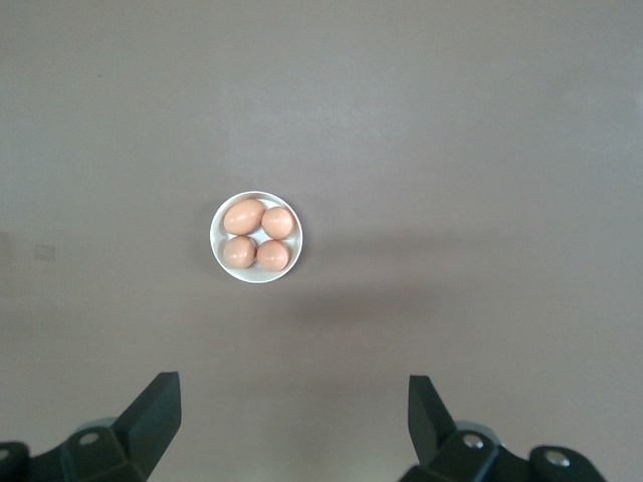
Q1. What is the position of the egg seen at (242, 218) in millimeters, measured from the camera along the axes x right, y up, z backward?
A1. (-105, 31, -500)

